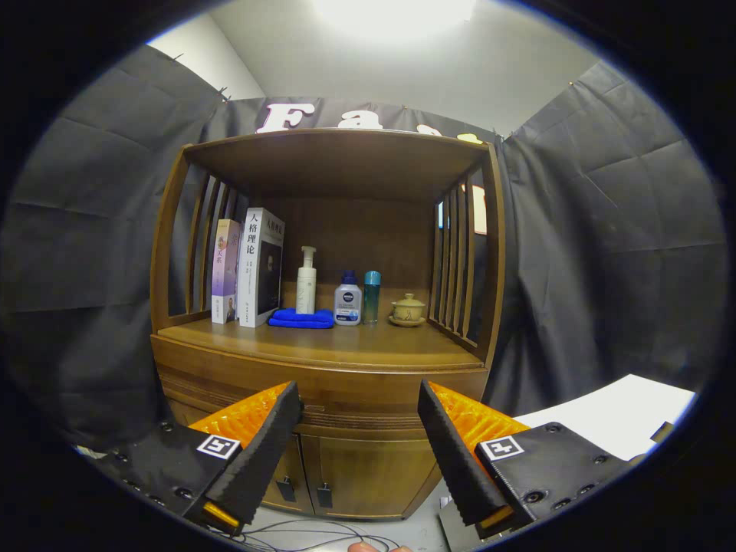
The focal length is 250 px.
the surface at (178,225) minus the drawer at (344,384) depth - 54.0 centimetres
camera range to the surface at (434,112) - 138.2 centimetres
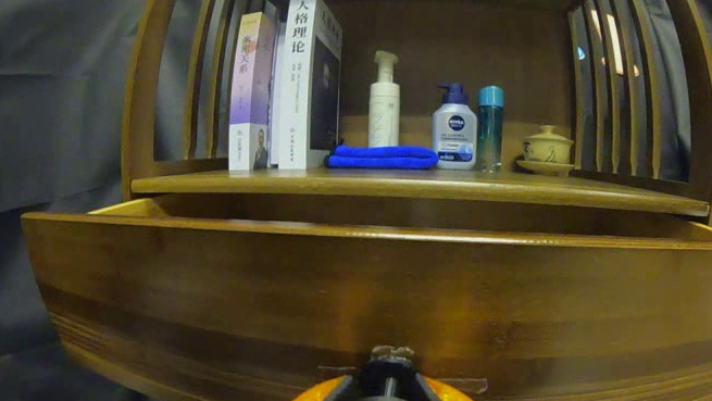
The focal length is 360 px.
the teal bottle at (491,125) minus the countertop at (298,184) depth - 19.7 centimetres
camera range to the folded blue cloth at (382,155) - 44.9 centimetres
